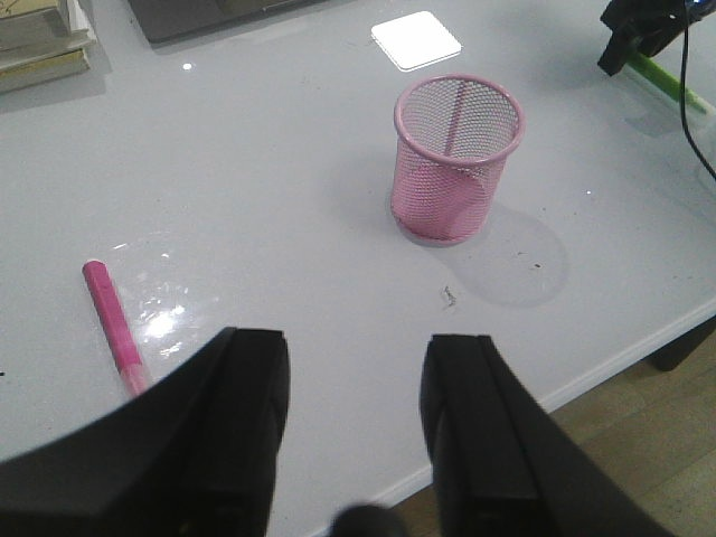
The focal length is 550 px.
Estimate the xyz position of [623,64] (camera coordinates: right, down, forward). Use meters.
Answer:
(0.257, -0.174, 0.537)

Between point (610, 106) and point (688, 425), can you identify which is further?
point (688, 425)

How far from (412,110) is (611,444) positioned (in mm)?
994

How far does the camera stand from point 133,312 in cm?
40.1

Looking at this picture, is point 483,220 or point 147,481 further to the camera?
point 483,220

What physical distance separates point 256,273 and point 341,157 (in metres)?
0.137

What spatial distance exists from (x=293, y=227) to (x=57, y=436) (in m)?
0.215

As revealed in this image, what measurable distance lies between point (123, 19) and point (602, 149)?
1.686 feet

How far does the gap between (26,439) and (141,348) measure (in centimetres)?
8.5

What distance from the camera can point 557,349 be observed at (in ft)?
1.267

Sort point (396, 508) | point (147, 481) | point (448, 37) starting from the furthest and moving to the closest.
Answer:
1. point (448, 37)
2. point (396, 508)
3. point (147, 481)

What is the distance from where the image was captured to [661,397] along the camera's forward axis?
3.848 feet

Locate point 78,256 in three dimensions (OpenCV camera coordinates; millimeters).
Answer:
(-217, 10, 428)

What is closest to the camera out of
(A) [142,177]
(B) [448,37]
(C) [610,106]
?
(A) [142,177]

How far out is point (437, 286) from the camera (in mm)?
414

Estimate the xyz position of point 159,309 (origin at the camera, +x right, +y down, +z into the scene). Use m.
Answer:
(-0.146, 0.048, 0.403)

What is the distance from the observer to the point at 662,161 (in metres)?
0.488

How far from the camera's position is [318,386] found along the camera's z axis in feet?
1.216

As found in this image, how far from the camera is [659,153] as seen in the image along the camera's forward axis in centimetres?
49.3

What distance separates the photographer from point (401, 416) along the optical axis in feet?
1.179

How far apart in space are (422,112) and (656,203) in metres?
0.216

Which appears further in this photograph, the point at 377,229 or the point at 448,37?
the point at 448,37

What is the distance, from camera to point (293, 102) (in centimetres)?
53.1
